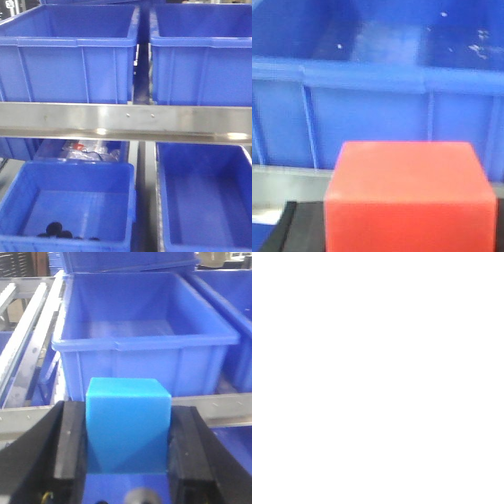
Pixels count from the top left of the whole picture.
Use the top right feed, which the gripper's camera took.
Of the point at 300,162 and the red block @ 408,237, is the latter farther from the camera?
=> No.
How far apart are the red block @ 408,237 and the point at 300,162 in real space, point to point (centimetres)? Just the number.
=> 49.3
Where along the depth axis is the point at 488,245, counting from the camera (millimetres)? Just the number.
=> 86
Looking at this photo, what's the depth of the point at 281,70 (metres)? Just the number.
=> 0.447
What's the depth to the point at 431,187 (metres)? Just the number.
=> 0.089
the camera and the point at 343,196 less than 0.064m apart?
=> No.
